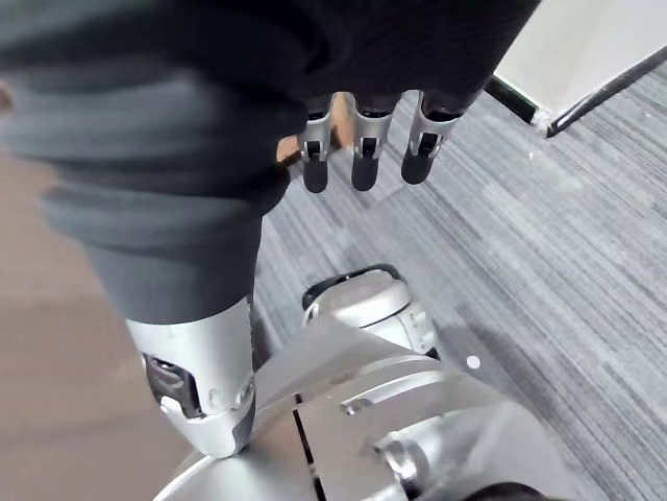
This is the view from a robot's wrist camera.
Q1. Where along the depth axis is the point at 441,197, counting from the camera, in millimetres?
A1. 640mm

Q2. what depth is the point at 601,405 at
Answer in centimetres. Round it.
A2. 46cm

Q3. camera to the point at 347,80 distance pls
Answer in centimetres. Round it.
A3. 6cm

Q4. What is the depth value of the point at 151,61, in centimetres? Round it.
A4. 4cm

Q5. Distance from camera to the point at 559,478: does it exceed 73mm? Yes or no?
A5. Yes

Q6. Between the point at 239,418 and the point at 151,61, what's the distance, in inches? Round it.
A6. 3in

